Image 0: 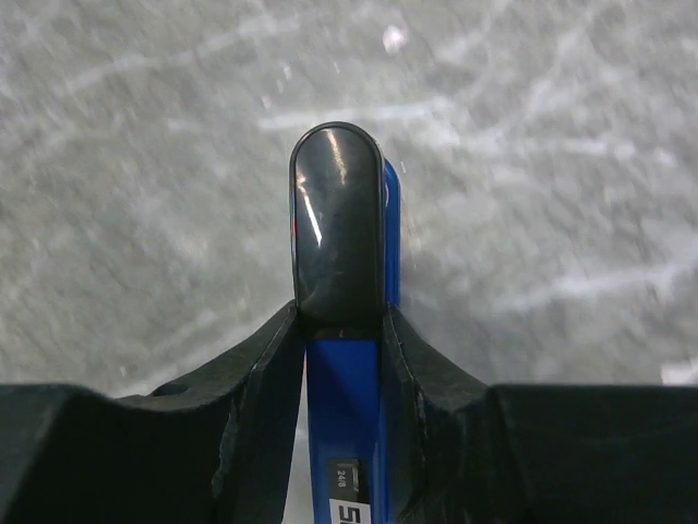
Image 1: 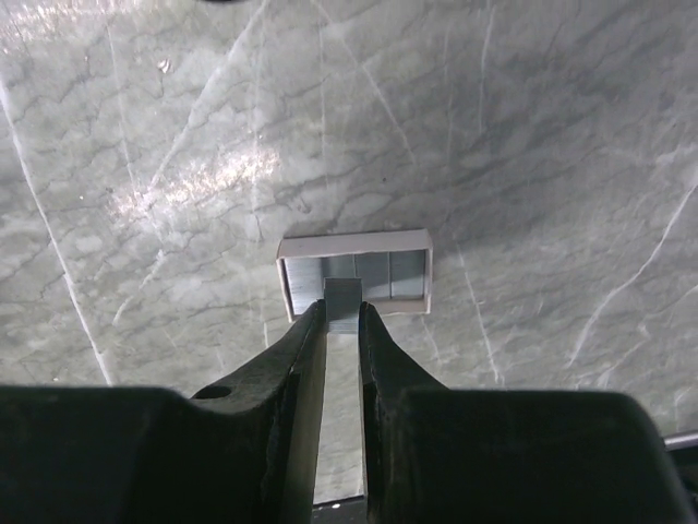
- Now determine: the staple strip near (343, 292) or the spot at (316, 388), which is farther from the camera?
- Probably the staple strip near (343, 292).
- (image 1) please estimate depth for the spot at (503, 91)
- The depth is 5.2 inches.
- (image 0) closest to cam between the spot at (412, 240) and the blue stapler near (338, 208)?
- the blue stapler near (338, 208)
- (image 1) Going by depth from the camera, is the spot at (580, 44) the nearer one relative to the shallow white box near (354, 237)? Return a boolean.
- true
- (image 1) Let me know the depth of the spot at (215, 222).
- Approximately 6.1 inches.
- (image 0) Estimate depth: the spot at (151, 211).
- I'd say 7.7 inches.
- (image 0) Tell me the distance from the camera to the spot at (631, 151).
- The spot at (631, 151) sits about 6.6 inches away.
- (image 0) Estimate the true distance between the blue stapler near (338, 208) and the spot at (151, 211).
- roughly 4.5 inches
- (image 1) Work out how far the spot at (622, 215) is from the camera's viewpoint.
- Looks like 6.2 inches.
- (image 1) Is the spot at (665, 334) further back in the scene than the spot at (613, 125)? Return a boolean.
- true
